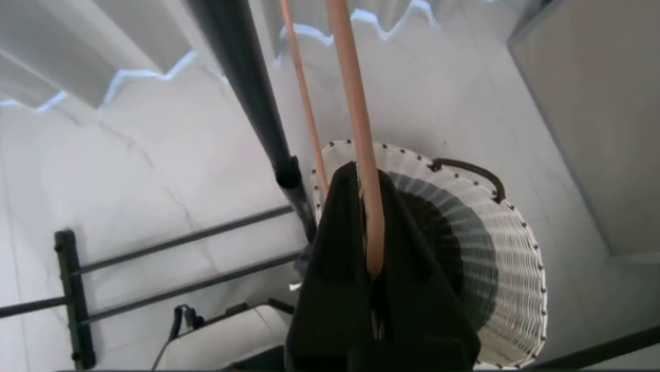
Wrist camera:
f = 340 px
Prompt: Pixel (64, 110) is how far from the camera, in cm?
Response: Roughly 108.7 centimeters

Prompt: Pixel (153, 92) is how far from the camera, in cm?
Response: Roughly 111.3 centimeters

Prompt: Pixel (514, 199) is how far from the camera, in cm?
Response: Roughly 109.7 centimeters

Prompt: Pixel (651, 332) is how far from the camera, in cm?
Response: Roughly 101.0 centimeters

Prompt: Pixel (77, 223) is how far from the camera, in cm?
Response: Roughly 103.6 centimeters

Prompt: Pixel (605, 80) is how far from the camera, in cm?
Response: Roughly 92.6 centimeters

